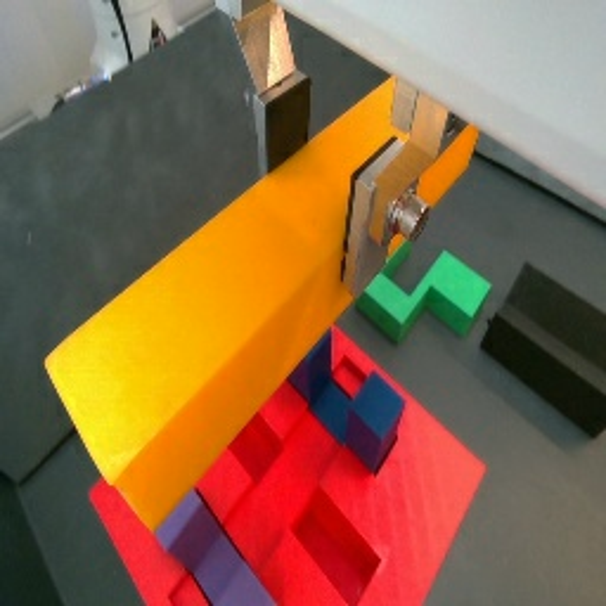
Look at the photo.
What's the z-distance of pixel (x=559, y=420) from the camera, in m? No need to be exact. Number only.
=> 0.37
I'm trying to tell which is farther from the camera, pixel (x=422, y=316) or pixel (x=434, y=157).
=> pixel (x=422, y=316)
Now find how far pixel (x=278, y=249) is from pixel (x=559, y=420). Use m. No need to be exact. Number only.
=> 0.37
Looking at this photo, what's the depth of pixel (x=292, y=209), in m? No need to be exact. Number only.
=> 0.15
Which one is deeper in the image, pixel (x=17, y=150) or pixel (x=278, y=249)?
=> pixel (x=17, y=150)
